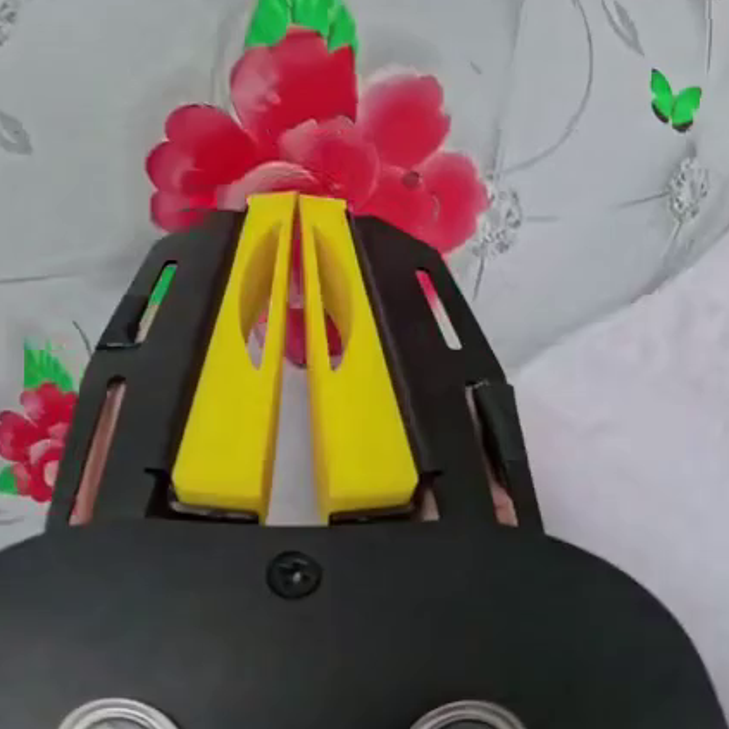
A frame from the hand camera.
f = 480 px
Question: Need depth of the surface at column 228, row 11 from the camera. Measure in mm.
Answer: It's roughly 159 mm from the lens.

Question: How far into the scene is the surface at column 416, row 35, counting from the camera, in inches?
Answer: Estimated at 7.1 in.

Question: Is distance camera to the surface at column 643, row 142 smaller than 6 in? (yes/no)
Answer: No

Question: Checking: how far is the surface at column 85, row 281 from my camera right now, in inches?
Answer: Maybe 7.9 in.

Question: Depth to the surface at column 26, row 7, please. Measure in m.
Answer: It's roughly 0.135 m from the lens.

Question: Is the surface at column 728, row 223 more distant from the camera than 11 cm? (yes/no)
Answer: Yes

